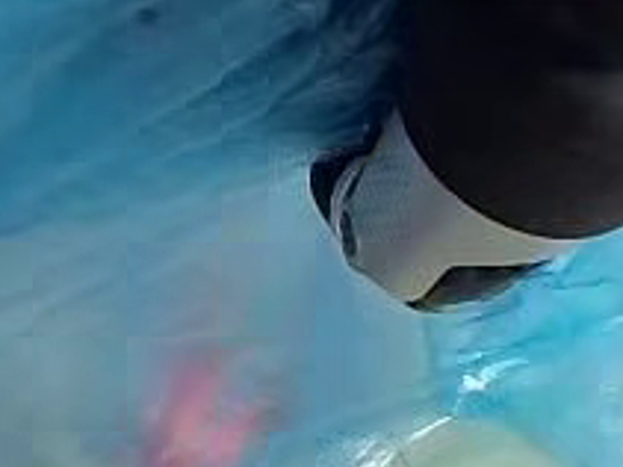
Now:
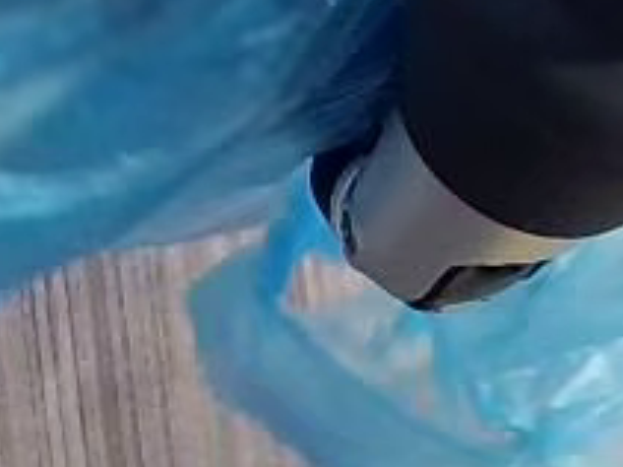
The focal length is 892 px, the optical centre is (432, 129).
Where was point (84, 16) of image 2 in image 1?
moved
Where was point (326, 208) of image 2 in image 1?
on the gripper
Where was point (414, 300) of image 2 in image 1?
on the gripper
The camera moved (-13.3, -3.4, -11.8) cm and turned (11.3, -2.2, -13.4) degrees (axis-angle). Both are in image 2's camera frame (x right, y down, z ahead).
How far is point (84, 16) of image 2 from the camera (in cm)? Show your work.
Same point in image 1: it moved, so can't triangulate
Depth ≈ 9.1 cm
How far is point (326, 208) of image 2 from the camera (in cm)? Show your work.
Same point in image 1: it moves with the camera, so can't triangulate
Depth ≈ 11.3 cm
